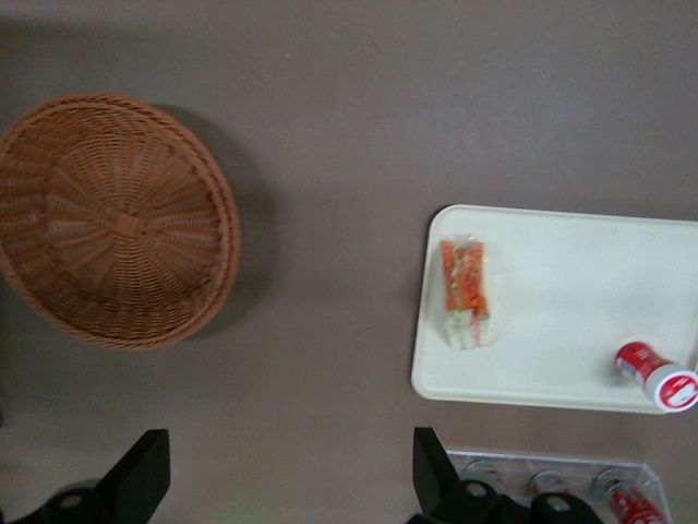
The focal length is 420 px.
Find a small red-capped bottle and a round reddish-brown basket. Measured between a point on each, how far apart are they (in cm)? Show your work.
Small red-capped bottle: pixel (656, 377), depth ≈ 48.8 cm
Round reddish-brown basket: pixel (115, 219), depth ≈ 50.9 cm
Difference across the image ≈ 66.6 cm
Depth difference = 50.9 - 48.8 = 2.1 cm
Total distance = √(difference across the image² + depth difference²) = √(66.6² + 2.1²) = 66.6 cm
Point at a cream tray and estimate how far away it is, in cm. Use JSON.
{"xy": [567, 350], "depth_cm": 55.8}
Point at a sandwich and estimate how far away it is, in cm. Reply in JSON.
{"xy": [466, 293], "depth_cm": 45.1}
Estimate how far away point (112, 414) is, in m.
0.604
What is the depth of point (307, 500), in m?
0.638
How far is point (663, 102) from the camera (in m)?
0.473
